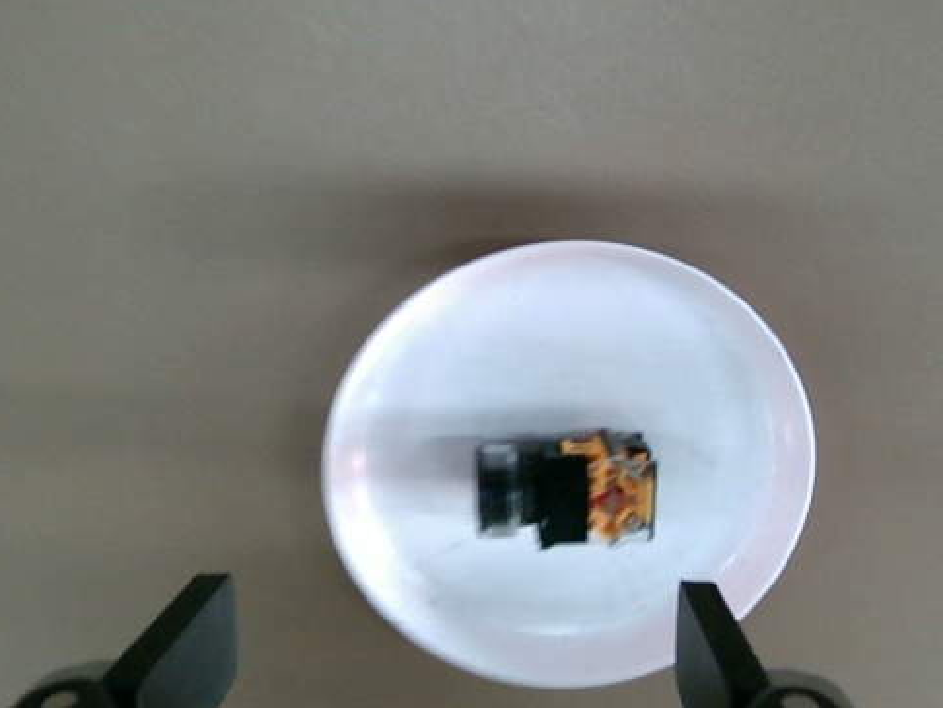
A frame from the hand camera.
(1) How wide is the plate, so I know how far to open the claw?
A) 5 in
B) 14 in
C) 10 in
D) 7 in
Solution: D)
(2) Any idea how far the switch seen at [570, 489] is from the plate seen at [566, 343]?
A) 4 in
B) 2 in
Solution: B)
